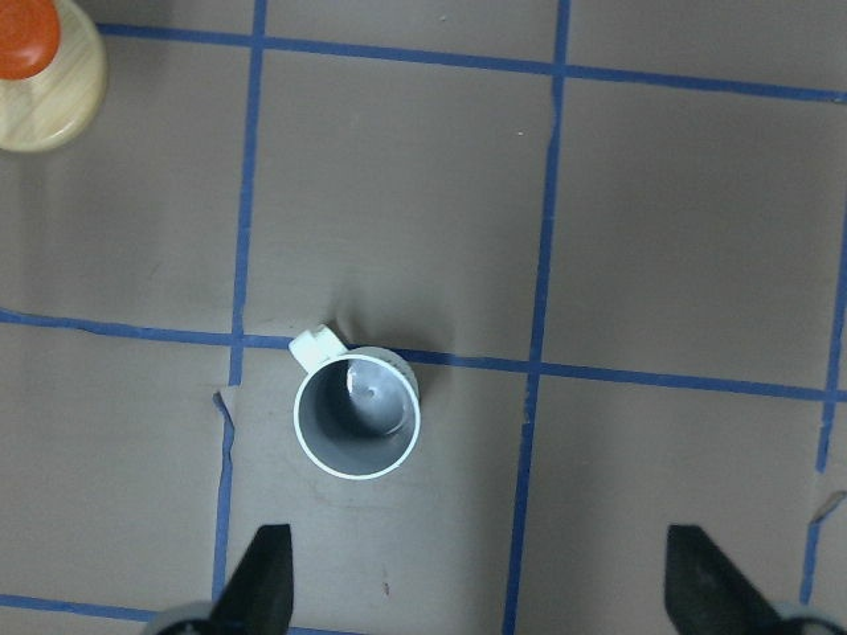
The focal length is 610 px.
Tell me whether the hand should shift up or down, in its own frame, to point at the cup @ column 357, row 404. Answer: down
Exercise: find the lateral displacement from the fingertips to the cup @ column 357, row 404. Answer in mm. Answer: 71 to the left
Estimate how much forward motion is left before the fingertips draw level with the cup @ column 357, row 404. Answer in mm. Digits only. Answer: 330
